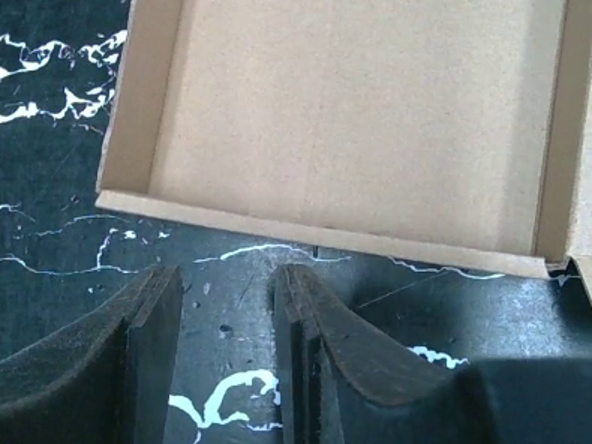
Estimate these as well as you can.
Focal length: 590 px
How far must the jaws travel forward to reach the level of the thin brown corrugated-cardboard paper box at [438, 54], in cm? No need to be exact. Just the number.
7

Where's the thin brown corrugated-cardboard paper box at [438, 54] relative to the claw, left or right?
right

